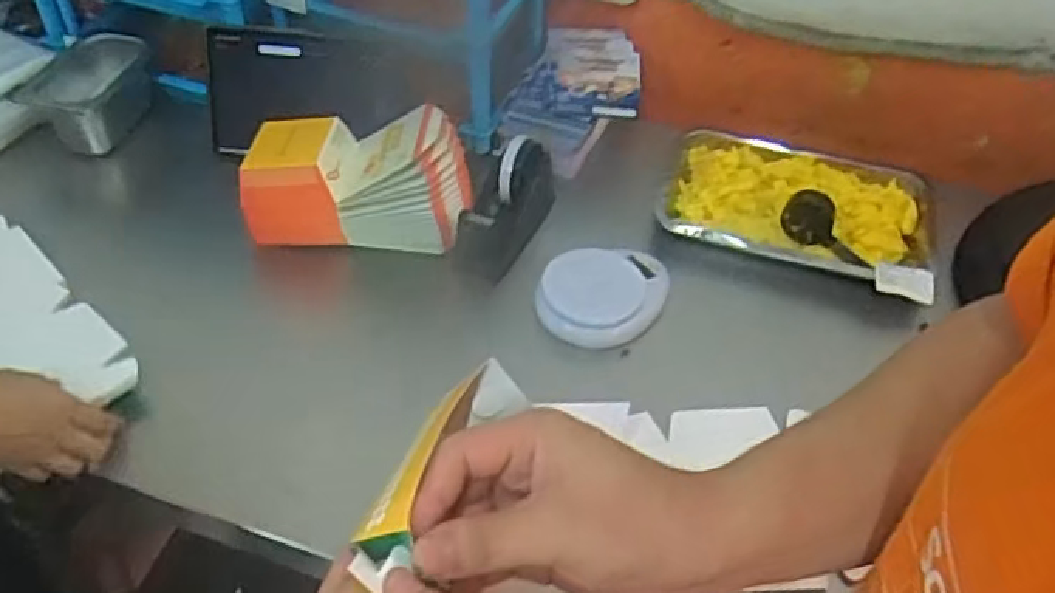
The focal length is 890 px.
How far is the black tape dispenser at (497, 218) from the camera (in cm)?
100.0
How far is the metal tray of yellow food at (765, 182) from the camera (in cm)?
103.9
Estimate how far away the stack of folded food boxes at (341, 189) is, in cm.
99.5
